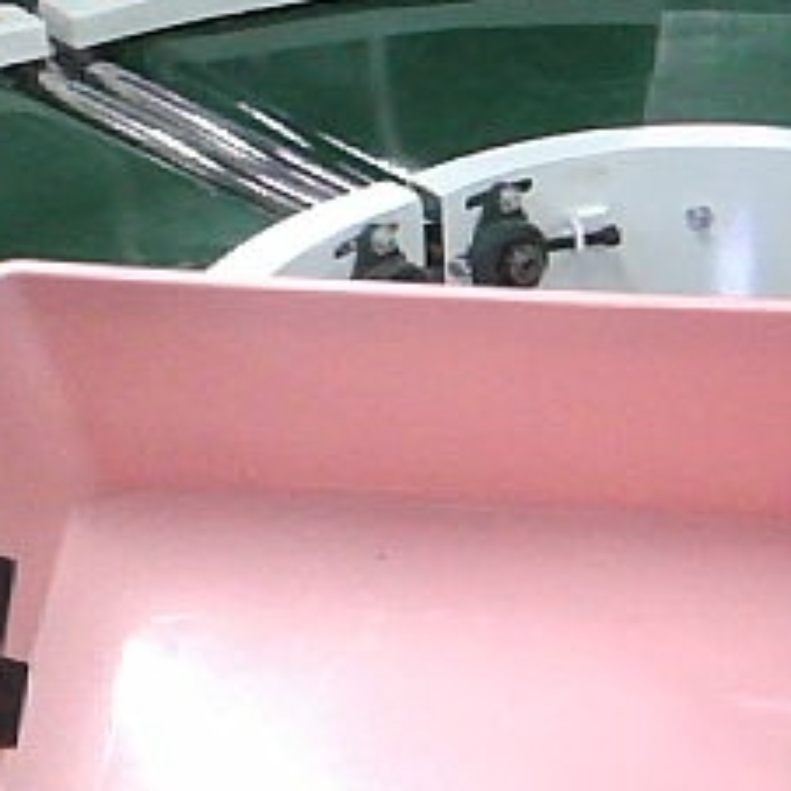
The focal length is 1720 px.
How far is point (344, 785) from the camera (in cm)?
47.1
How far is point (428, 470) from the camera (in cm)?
51.4
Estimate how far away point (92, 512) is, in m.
0.519
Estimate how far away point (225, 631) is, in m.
0.498
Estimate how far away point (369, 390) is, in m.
0.484
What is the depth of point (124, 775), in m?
0.472
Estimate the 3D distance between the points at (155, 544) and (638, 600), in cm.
14.6
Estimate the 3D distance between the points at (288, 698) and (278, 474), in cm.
6.8
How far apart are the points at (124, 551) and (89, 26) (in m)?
1.162
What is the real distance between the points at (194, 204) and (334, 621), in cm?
82.9
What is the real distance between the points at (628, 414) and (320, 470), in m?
0.096
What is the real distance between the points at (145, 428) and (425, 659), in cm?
10.5
